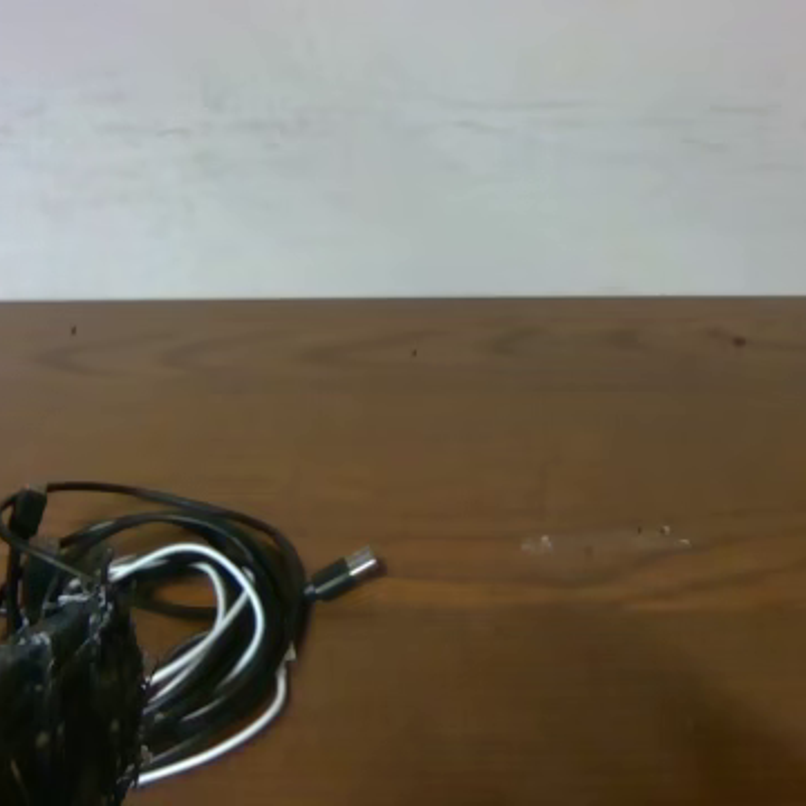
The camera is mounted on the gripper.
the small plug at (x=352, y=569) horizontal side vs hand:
left
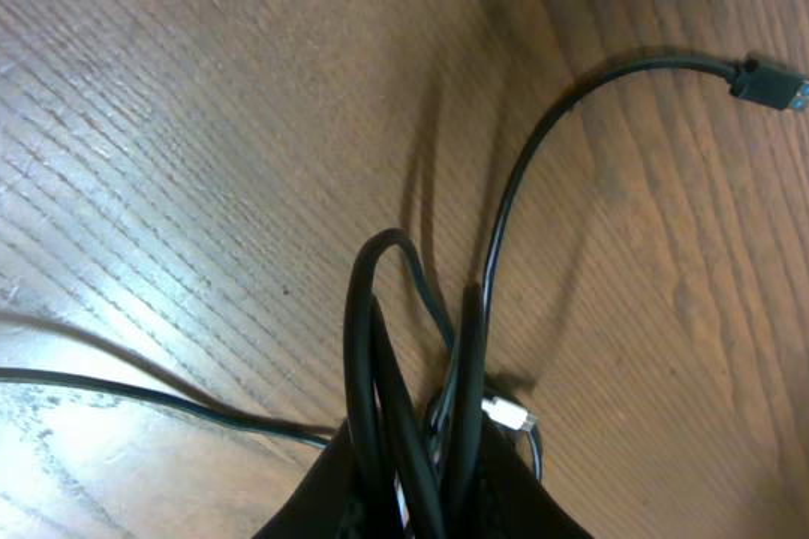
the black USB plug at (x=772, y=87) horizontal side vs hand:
right
